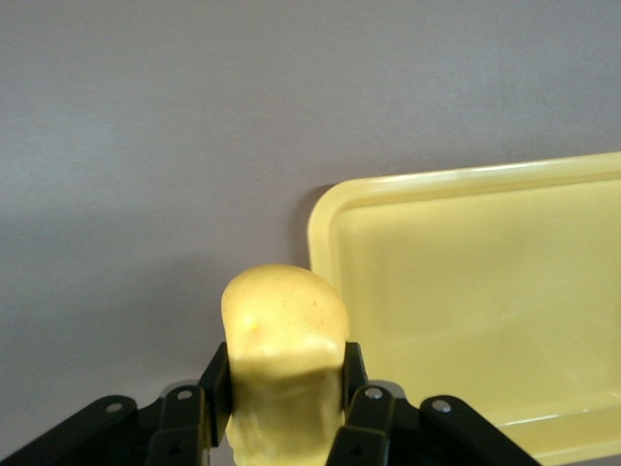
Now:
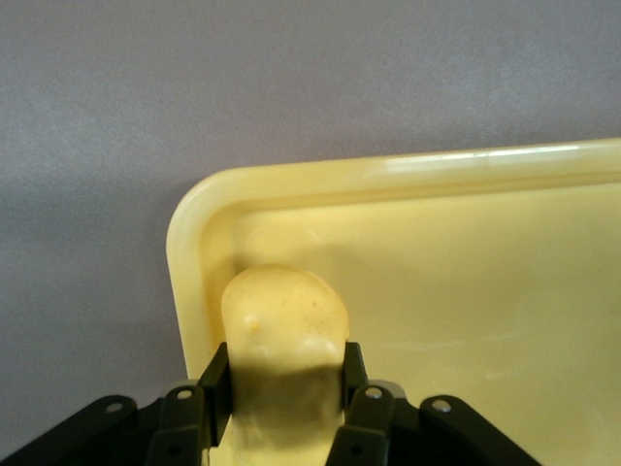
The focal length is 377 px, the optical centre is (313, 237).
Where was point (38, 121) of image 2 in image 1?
[216, 157]
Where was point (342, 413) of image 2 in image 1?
moved
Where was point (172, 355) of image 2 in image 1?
hidden
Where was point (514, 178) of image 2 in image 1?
[519, 188]
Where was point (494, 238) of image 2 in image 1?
[508, 227]
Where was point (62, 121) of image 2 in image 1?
[232, 157]
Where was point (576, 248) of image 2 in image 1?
[559, 232]
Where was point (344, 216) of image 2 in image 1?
[413, 215]
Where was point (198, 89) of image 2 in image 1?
[322, 135]
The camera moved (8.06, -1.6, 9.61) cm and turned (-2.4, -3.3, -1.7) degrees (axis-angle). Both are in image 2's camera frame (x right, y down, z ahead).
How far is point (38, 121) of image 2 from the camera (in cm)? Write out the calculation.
In image 1: (216, 157)
Lens distortion: small
With the camera's turn undone = (216, 157) rotated by (2.4, 3.3, 1.7) degrees = (241, 139)
Disparity in x = 241 - 38 = 203 px
Pixels from centre = 241 - 313 = -72 px
Depth = (focal length · move right - pixels from centre · move ahead) / disparity = (377 · 8.06 - (-72) · 9.61) / 203 = (3038.62 - (-691.92)) / 203 = 3730.54 / 203 = 18.4 cm
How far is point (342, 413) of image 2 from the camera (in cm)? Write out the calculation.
In image 1: it moved, so can't triangulate
Estimated depth ≈ 14.5 cm
